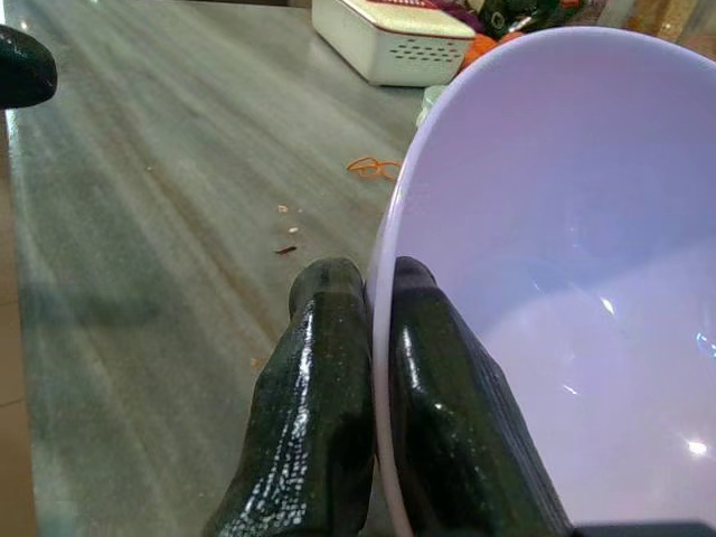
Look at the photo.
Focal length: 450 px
Checking the spot at (516, 235) against the spot at (373, 351), the one with less depth is the spot at (373, 351).
The depth of the spot at (452, 364) is 0.06 m.
The z-distance from the camera to the spot at (349, 225) is 0.24 m.
Looking through the camera, the spot at (612, 206) is about 0.14 m away.
Checking the spot at (411, 90) against the spot at (91, 103), the one with less depth is the spot at (91, 103).
